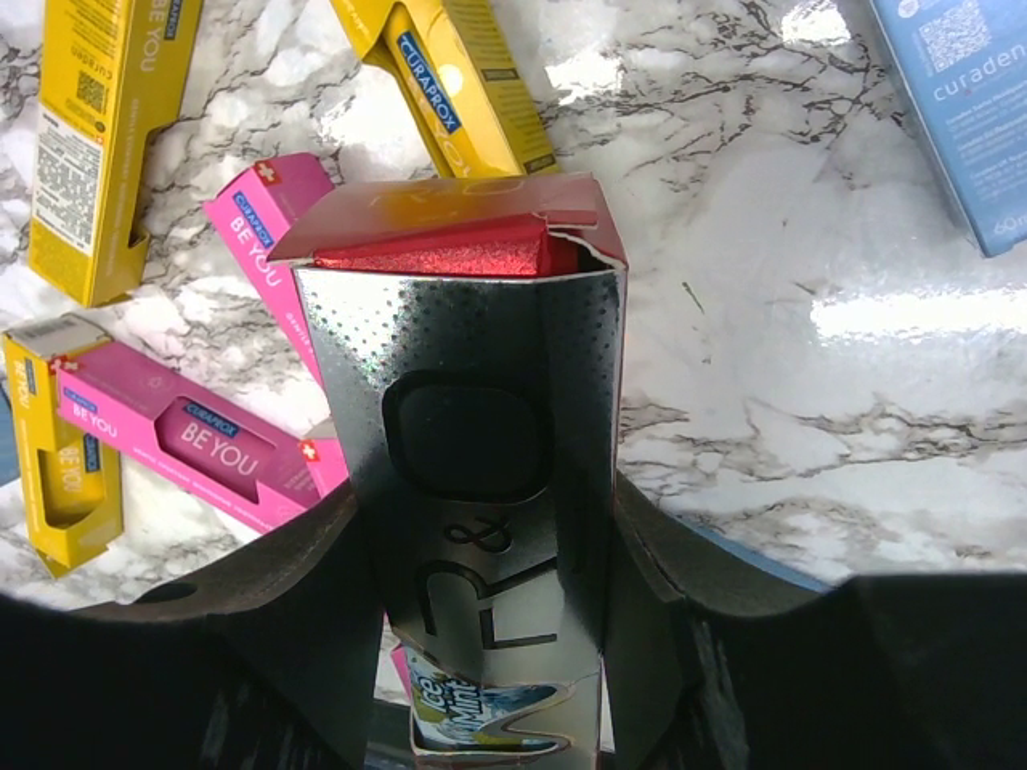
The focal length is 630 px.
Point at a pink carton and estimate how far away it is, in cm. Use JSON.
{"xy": [227, 456], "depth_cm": 31.4}
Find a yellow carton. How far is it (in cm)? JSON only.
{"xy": [116, 55], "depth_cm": 22.8}
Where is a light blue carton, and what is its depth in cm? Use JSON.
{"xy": [957, 48], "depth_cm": 14.8}
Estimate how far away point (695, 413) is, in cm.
24.5
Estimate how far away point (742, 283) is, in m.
0.219
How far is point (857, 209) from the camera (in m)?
0.197
